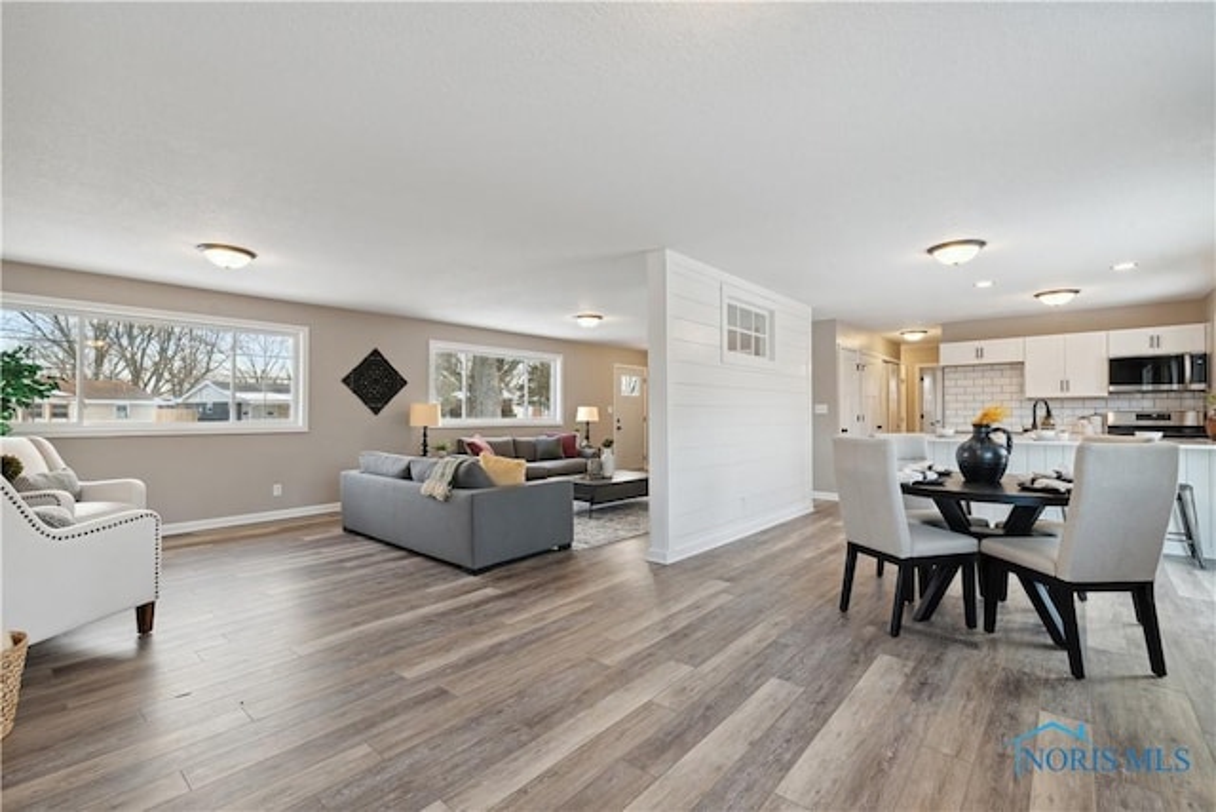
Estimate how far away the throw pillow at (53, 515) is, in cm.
256.1
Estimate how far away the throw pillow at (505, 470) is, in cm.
440.2
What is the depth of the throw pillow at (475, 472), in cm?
423.8
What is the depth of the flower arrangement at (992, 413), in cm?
315.4
